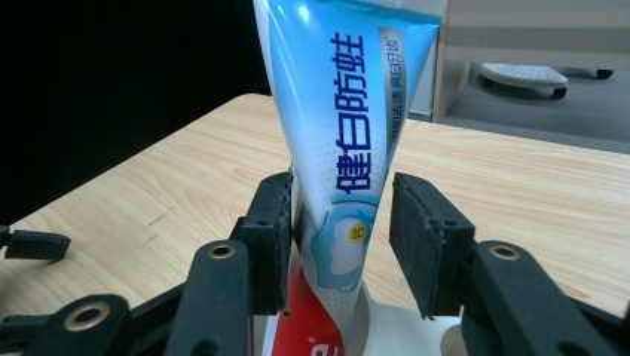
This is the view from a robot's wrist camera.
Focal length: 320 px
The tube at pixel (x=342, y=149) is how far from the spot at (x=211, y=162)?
347 mm.
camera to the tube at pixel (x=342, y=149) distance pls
75 mm.
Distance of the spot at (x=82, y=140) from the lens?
1183 mm.
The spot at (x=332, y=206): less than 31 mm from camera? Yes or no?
No.
